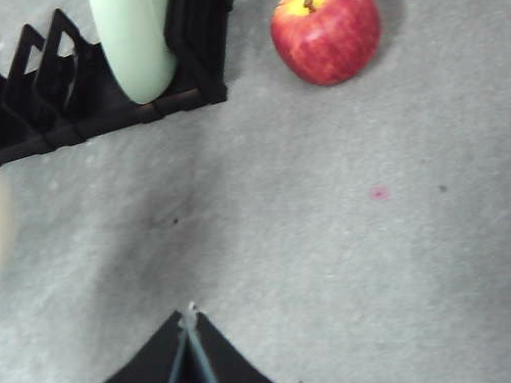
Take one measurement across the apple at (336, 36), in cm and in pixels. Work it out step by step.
Actual span ≈ 7.4 cm
Endpoints: (271, 36), (379, 36)
Apparent span = 379 - 271 = 108 px
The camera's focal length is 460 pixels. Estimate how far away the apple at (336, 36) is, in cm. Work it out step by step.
Distance from the camera = focal length × actual span / apparent span = 460 × 7.4 / 108 = 31.5 cm
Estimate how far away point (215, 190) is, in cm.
37.7
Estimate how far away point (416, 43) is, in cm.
33.4
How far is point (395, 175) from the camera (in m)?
0.306
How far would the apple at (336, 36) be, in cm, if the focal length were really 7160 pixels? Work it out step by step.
Distance from the camera = focal length × actual span / apparent span = 7160 × 7.4 / 108 = 490.6 cm
